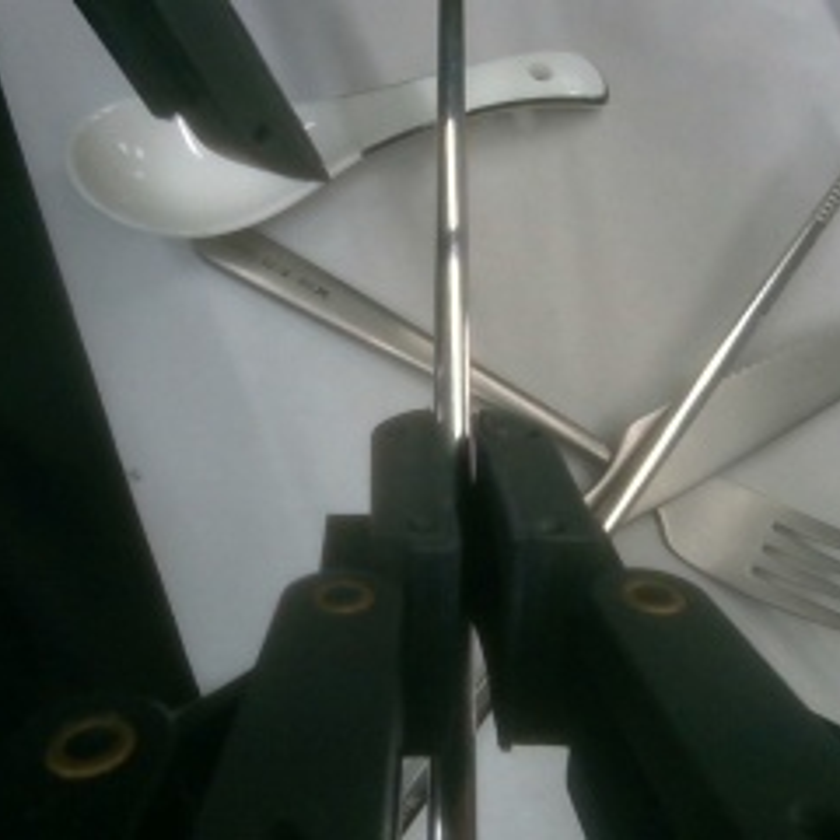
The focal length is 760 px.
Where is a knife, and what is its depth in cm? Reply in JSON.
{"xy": [771, 393], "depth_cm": 18.6}
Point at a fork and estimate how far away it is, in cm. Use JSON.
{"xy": [768, 551], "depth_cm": 17.9}
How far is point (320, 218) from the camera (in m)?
0.193
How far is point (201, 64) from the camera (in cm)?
9.4
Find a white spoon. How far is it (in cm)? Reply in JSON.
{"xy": [169, 187], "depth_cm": 17.5}
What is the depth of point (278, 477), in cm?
18.1
